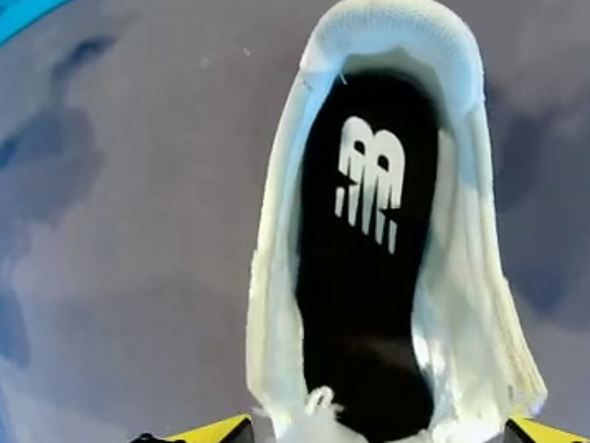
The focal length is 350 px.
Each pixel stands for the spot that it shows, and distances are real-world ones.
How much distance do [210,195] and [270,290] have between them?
0.11m

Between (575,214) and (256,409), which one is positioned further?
(256,409)

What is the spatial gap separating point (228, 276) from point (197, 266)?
2.2cm

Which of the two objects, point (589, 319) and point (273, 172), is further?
point (589, 319)

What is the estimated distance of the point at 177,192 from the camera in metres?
0.21

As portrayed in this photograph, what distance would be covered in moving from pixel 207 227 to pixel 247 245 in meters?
0.03

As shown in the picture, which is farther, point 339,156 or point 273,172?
point 339,156

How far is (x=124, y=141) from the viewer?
21.5 centimetres

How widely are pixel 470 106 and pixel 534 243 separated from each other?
5.39 inches

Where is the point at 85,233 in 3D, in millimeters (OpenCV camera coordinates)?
(-161, 0, 231)

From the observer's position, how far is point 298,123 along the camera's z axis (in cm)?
10.8

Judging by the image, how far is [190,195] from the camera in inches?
8.27

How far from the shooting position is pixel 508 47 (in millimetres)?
163

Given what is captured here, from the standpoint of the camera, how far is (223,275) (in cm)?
21.2

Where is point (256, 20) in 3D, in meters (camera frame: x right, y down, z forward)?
(-0.030, -0.125, 0.190)

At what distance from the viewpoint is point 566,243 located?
0.17 meters

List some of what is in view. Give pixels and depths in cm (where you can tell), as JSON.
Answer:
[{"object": "black insole", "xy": [364, 245], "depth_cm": 15.5}, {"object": "shoe", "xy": [465, 303]}]

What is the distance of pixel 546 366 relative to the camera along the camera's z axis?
0.18 m
